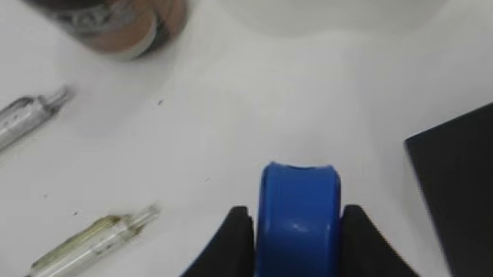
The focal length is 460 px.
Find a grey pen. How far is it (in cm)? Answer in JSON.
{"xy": [26, 112], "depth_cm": 22.1}
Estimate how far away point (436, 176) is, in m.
0.204
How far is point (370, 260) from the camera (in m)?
0.088
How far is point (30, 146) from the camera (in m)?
0.228
